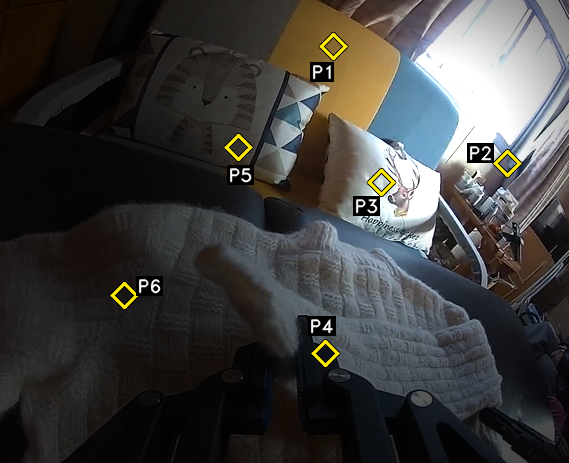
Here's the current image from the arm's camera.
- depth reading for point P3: 727 mm
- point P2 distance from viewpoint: 1261 mm
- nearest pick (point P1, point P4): Point P4
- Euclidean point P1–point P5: 429 mm
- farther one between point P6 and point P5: Point P5
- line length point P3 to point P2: 1331 mm
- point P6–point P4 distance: 123 mm
